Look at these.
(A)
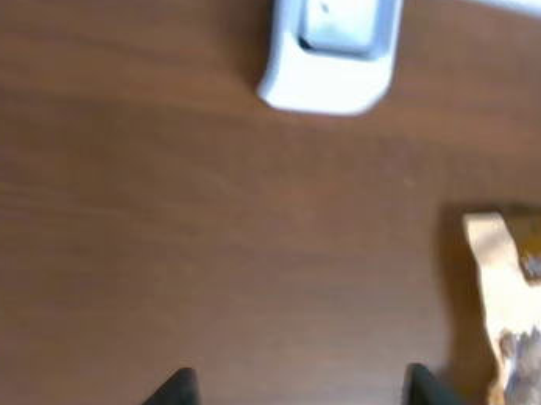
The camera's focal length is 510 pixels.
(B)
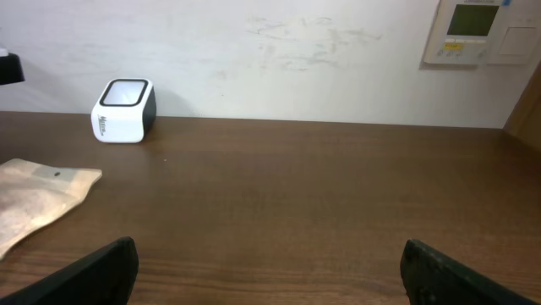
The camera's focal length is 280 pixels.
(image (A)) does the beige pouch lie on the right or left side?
right
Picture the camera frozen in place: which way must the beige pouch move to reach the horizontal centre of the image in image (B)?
right
